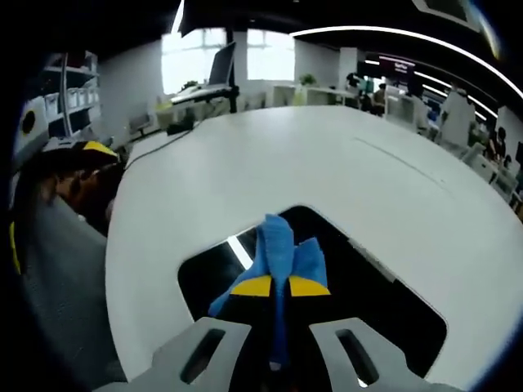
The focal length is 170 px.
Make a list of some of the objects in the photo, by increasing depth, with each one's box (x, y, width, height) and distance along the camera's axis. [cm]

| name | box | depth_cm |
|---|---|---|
| black tablet | [178, 206, 269, 171] | 11.2 |
| black monitor | [208, 42, 27, 44] | 60.7 |
| white chair | [385, 91, 31, 40] | 137.8 |
| white chair | [128, 102, 25, 35] | 262.4 |
| green potted plant | [299, 74, 17, 12] | 348.9 |
| white chair | [238, 91, 28, 20] | 444.9 |

